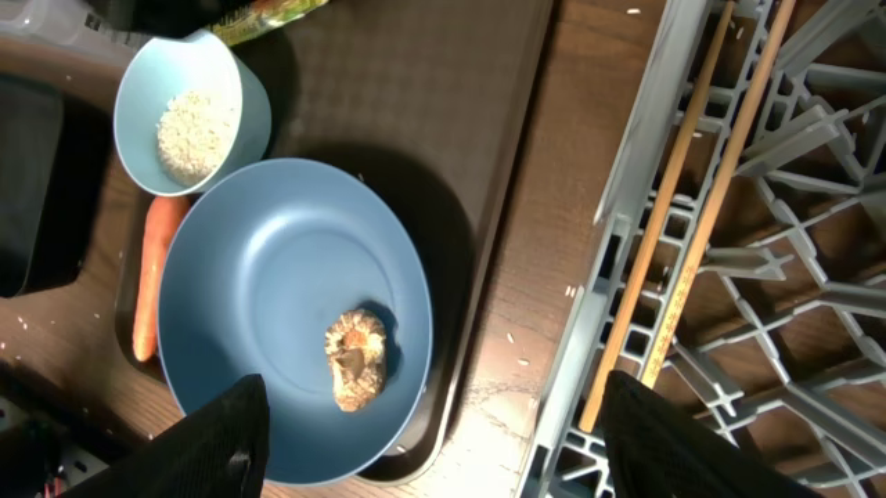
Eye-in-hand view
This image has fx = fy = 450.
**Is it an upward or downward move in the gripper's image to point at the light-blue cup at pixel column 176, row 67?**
Up.

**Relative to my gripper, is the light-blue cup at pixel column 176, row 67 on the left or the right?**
Left.

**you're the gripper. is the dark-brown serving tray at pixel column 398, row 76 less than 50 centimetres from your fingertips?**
Yes.

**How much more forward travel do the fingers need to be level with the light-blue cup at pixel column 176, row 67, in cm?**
Around 28.9 centimetres.

